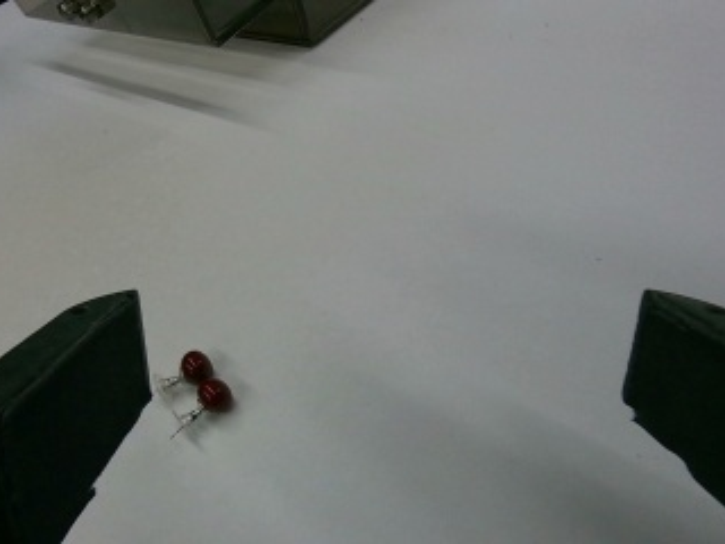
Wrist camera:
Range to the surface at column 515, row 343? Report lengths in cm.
It's about 14.6cm away.
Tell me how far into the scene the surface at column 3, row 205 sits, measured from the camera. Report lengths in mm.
Somewhere near 254mm.
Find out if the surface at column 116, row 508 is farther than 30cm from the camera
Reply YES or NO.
NO
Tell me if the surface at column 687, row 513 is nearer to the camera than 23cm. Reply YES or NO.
YES
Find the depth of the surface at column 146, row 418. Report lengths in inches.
That's 6.0in.
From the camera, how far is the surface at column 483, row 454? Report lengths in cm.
Its depth is about 12.8cm.
